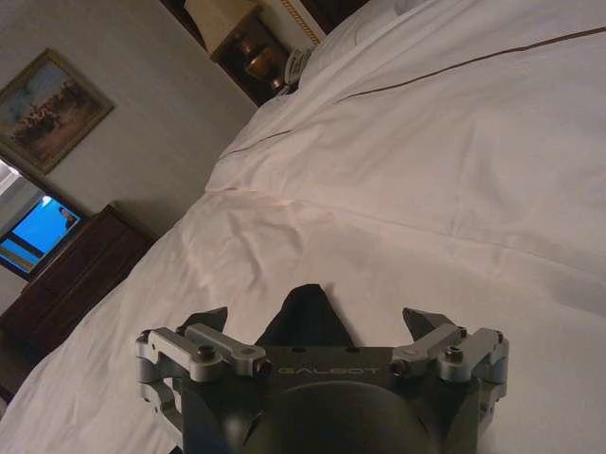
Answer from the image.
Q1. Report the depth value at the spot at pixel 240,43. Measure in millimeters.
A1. approximately 2272 millimeters

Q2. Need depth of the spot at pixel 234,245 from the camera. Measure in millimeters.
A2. approximately 759 millimeters

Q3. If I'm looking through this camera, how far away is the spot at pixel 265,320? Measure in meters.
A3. approximately 0.480 meters

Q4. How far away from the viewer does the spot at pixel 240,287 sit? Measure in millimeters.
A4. approximately 619 millimeters

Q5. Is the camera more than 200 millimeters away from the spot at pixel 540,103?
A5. yes

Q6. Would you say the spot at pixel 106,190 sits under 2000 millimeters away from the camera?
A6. no

